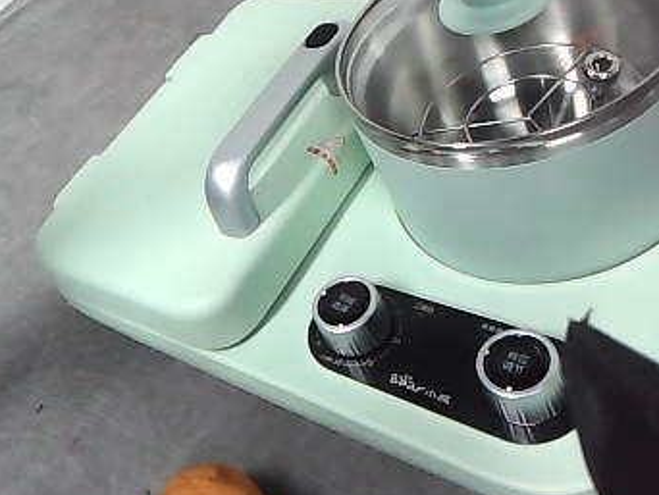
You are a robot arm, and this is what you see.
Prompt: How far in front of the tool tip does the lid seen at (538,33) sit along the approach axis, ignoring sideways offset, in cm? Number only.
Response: 26.8

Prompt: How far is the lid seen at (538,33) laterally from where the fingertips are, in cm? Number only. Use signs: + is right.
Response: +12.9

